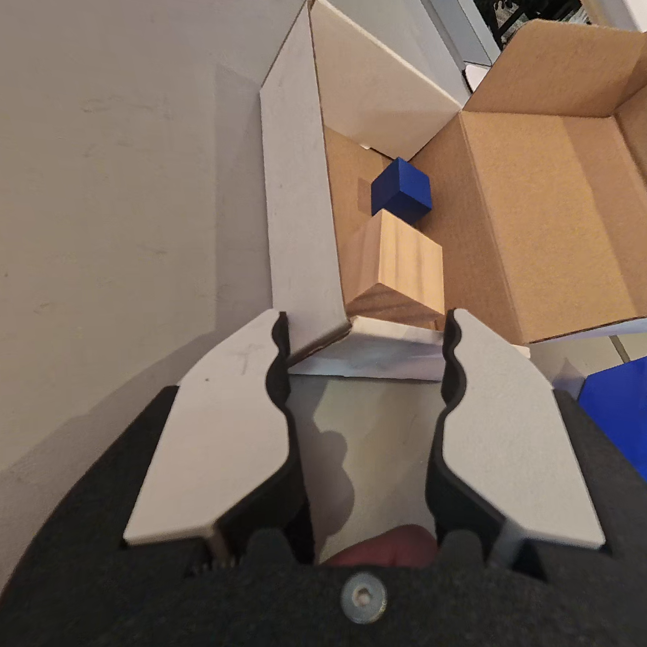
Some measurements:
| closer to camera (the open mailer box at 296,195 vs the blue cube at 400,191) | the open mailer box |
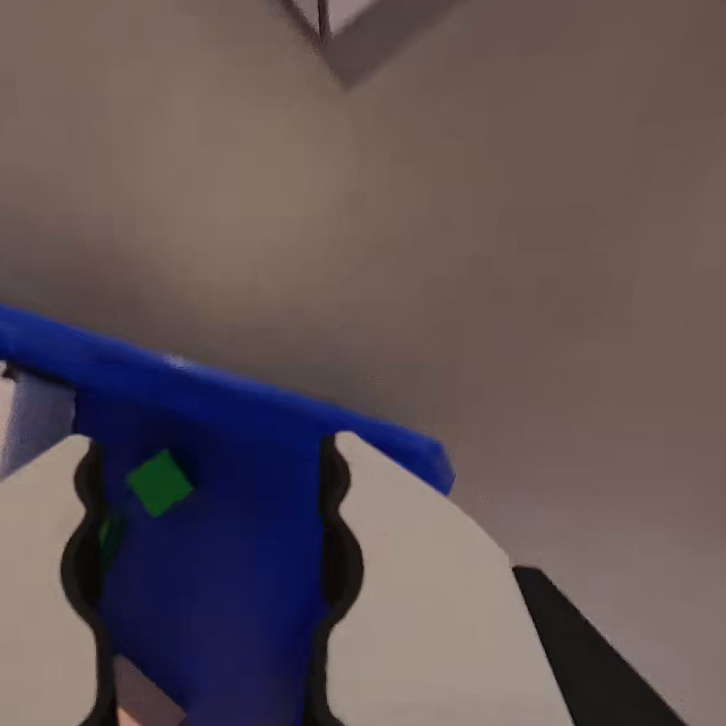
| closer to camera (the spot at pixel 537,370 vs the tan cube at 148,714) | the tan cube at 148,714 |
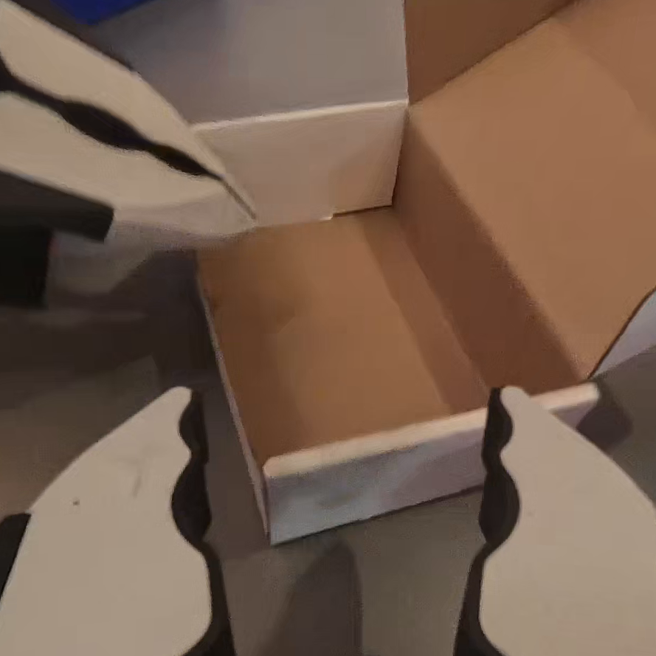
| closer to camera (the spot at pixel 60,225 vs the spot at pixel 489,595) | the spot at pixel 489,595 |
